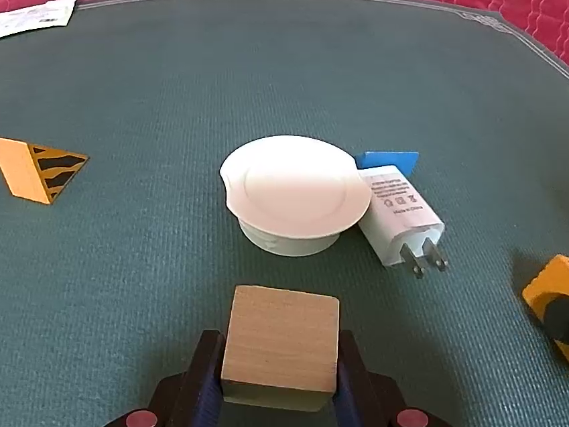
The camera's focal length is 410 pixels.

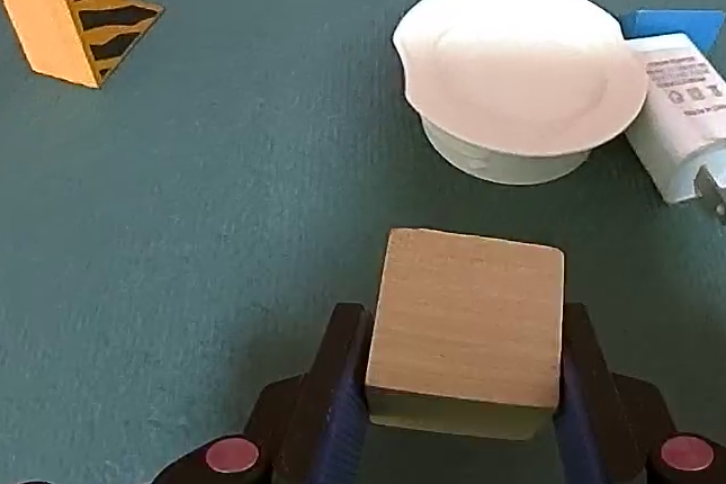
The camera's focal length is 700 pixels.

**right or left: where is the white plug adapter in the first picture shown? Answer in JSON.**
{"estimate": "right"}

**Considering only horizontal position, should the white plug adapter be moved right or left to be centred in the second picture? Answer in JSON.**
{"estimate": "left"}

